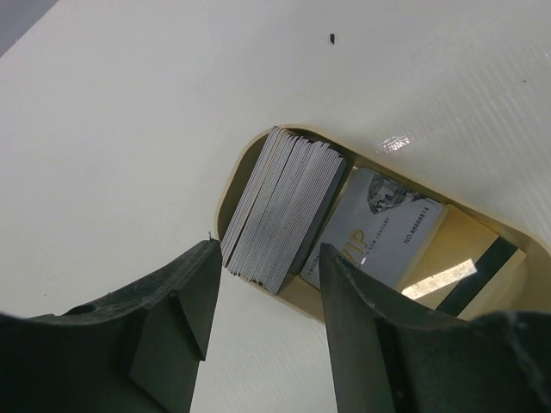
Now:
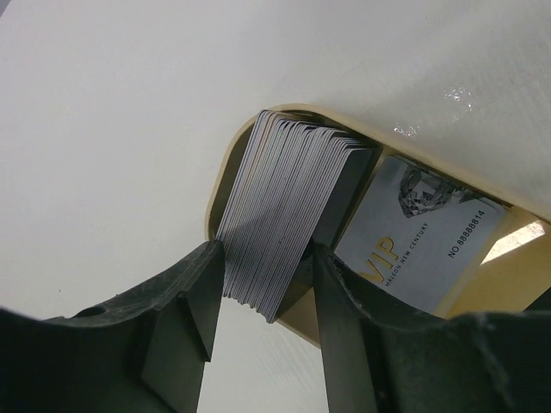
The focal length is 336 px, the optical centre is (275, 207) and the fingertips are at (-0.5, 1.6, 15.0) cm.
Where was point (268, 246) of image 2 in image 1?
[273, 236]
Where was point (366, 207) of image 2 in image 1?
[343, 206]
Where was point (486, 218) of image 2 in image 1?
[430, 212]
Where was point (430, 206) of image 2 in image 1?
[391, 205]
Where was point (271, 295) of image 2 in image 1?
[275, 275]
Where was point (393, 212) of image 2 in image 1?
[363, 210]
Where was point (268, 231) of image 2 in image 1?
[273, 223]
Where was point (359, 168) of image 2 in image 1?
[339, 176]
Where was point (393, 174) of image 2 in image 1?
[363, 181]
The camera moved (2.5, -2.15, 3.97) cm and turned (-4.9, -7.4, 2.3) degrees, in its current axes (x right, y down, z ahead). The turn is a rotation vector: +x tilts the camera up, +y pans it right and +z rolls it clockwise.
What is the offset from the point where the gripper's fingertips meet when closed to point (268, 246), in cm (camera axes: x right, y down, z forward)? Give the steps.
Match in image 1: (273, 236)
Lens distortion: small
Without the rotation = (273, 236) rotated by (4.9, 7.4, -2.3) degrees = (317, 206)
Shift in x = 317 - 268 = 49 px
Pixels from centre = 317 - 275 = 42 px
Depth = (focal length * move right - pixels from centre * move ahead) / shift = (336 * 2.5 - 42 * 3.97) / 49 = (840 - 166.74) / 49 = 673.26 / 49 = 13.7 cm
Right of the camera = (x - centre x) * depth / focal length = (268 - 275) * 13.7 / 336 = -0.3 cm
Down from the camera = (y - centre y) * depth / focal length = (246 - 207) * 13.7 / 336 = 1.6 cm
From the fingertips = (right, down, depth) - fingertips = (-0.3, 1.6, 13.7) - (-0.5, 1.6, 15.0) = (0.2, 0.0, -1.3) cm
Between the fingers? yes
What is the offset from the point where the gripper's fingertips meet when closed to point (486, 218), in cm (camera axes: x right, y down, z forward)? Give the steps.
Match in image 1: (430, 212)
Lens distortion: small
Without the rotation = (430, 212) rotated by (4.9, 7.4, -2.3) degrees = (486, 175)
Shift in y = 175 - 218 = -43 px
Pixels from centre = 175 - 207 = -32 px
Depth = (focal length * move down - pixels from centre * move ahead) / shift = (336 * (-2.15) - (-32) * 3.97) / (-43) = (-722.4 - (-127.04)) / (-43) = -595.36 / (-43) = 13.8 cm
Right of the camera ~ 8.9 cm
Down from the camera ~ 0.5 cm
From the fingertips = (right, down, depth) - fingertips = (8.9, 0.5, 13.8) - (-0.5, 1.6, 15.0) = (9.4, -1.1, -1.2) cm
Between the fingers? no
